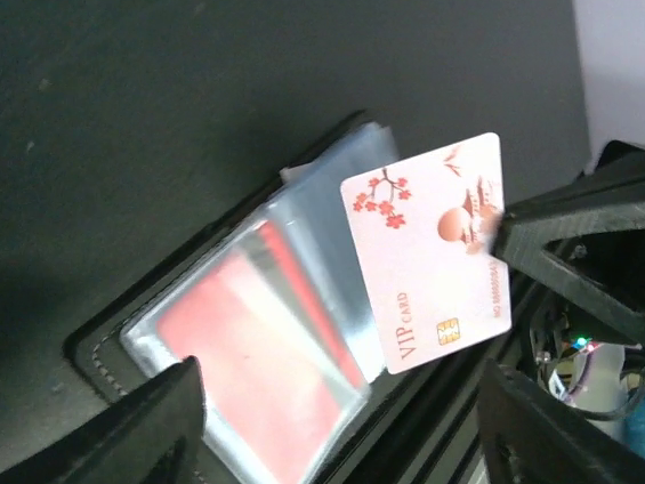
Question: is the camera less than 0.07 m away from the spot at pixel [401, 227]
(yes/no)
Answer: No

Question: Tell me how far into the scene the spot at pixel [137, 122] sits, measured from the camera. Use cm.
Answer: I'd say 13.1 cm.

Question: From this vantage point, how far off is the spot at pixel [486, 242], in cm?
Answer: Estimated at 15.7 cm.

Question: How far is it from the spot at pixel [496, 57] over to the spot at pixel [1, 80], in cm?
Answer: It comes to 32.1 cm.

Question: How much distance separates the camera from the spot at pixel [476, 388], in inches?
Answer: Close to 11.5 in.

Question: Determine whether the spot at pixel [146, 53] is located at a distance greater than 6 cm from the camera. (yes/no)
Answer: Yes

